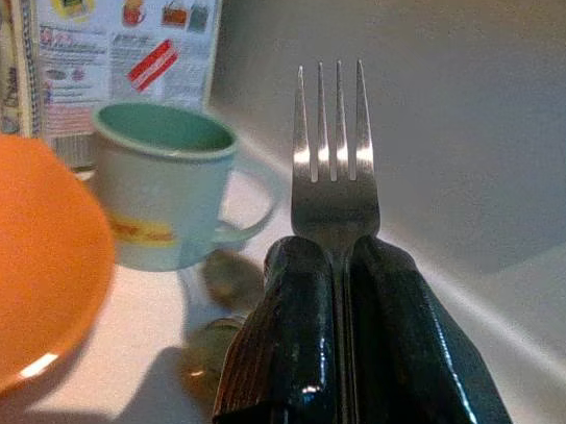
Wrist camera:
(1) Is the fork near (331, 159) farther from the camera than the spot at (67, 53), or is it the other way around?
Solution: spot at (67, 53)
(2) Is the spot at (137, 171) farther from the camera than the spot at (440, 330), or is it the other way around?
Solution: spot at (137, 171)
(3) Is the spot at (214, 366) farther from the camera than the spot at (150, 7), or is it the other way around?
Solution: spot at (150, 7)
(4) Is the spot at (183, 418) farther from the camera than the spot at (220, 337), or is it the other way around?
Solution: spot at (220, 337)
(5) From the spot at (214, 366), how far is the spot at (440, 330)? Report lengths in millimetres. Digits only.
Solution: 161
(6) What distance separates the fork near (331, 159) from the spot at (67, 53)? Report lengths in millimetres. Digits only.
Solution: 232
